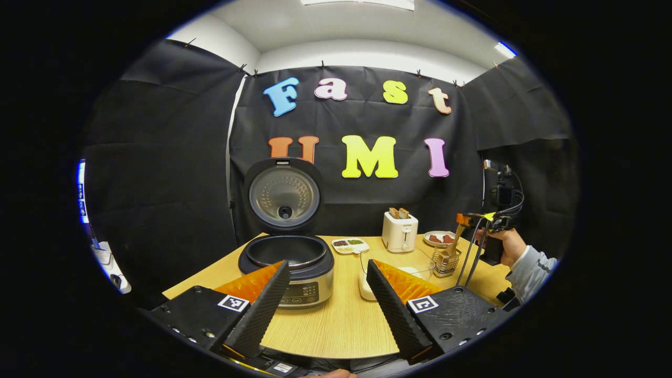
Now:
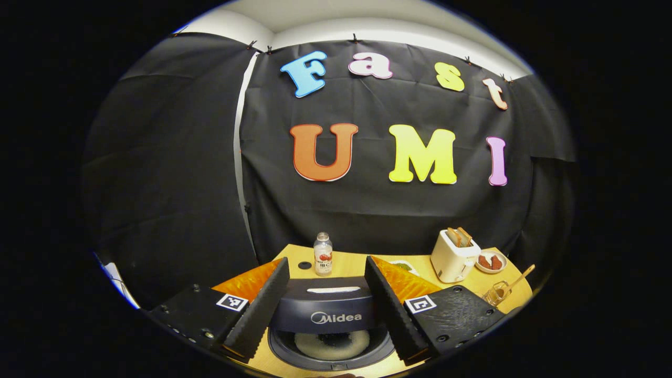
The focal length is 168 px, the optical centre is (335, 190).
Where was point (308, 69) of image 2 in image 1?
[284, 93]
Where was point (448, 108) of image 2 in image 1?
[391, 119]
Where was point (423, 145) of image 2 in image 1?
[368, 149]
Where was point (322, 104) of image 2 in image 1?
[293, 121]
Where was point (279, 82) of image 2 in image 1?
[262, 103]
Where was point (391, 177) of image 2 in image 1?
[344, 175]
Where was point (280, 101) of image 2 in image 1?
[262, 118]
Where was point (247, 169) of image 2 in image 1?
[234, 172]
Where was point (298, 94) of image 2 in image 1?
[275, 114]
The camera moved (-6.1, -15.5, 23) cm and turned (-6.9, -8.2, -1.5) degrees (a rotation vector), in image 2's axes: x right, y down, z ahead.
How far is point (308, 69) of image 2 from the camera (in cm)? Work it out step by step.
In image 1: (284, 93)
Lens distortion: too large to triangulate
Depth by eye ≈ 68.5 cm
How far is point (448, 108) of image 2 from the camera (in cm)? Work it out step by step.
In image 1: (391, 119)
Lens distortion: too large to triangulate
Depth by eye ≈ 62.0 cm
